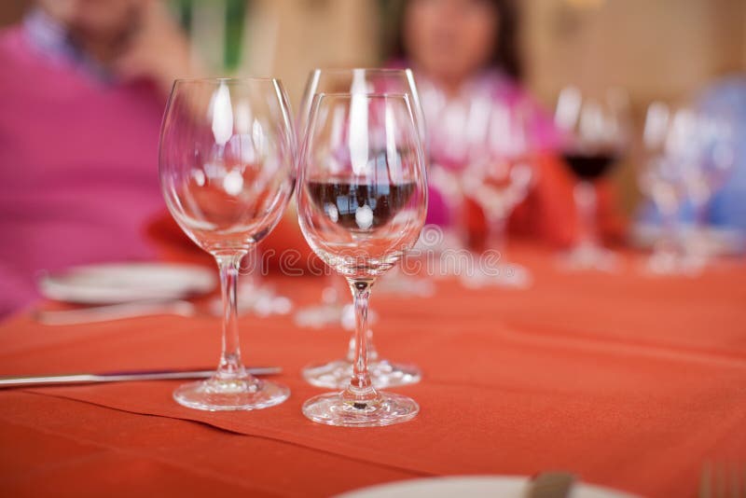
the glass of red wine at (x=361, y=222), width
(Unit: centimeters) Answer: 7.3 cm.
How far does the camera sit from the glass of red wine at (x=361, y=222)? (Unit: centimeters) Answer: 77.1 cm.
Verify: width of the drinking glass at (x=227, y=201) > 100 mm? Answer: Nope.
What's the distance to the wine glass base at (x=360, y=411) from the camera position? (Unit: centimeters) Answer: 78.6 cm.
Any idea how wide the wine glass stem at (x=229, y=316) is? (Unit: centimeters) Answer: 1.0 cm.
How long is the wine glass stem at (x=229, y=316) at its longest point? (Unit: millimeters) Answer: 81 mm.
